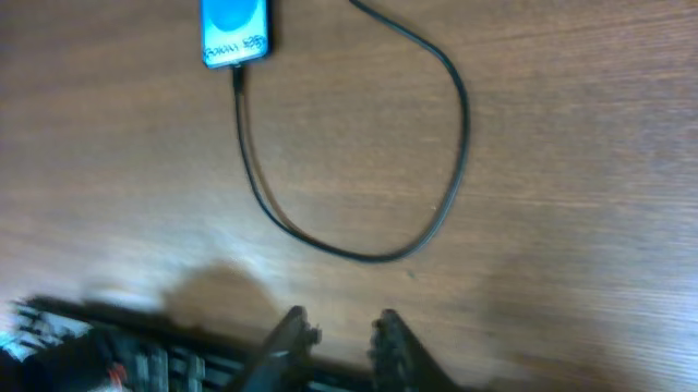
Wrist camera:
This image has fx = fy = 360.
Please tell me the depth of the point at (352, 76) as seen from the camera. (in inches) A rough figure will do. 11 inches
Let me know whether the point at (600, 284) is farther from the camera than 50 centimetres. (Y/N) N
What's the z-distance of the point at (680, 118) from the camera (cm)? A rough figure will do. 20 centimetres
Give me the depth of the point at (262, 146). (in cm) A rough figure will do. 31 centimetres
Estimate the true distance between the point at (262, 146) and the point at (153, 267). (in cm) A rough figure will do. 19 centimetres
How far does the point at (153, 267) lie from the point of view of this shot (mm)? 378 millimetres
